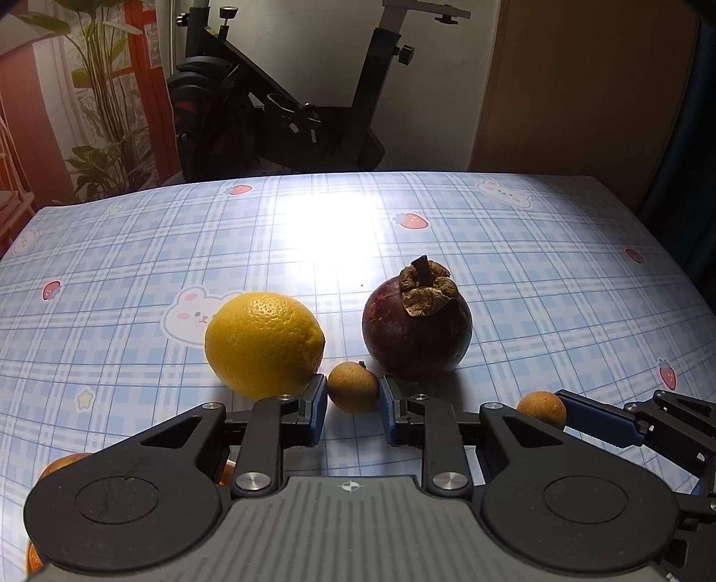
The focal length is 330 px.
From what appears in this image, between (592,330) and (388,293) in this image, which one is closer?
(388,293)

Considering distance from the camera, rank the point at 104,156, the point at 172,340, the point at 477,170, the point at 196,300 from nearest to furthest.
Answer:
the point at 172,340 < the point at 196,300 < the point at 477,170 < the point at 104,156

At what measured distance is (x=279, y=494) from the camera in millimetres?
58

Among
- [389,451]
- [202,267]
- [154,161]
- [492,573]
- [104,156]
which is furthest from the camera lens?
[154,161]

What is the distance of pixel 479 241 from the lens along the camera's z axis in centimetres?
27.1

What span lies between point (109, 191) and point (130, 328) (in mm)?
755

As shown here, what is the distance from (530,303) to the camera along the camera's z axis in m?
0.226

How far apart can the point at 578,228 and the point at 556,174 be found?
196mm

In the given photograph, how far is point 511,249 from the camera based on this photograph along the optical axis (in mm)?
266

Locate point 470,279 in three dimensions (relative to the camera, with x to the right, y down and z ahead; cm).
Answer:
(8.9, -1.9, 24.0)

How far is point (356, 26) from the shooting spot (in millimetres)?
793

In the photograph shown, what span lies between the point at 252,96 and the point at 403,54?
0.477 meters

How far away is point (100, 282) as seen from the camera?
0.230 m

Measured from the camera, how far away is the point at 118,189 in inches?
27.99

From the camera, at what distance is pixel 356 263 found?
0.811 ft

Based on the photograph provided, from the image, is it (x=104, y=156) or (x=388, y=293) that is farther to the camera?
(x=104, y=156)

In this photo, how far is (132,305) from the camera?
0.215 metres

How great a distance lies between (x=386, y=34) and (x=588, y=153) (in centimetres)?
52.0

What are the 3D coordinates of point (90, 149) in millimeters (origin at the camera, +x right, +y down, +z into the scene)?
(-652, -388, 577)

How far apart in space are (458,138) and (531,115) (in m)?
0.730

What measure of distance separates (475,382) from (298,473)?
0.369 feet

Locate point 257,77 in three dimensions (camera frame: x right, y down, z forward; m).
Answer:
(-0.263, -0.631, 0.750)
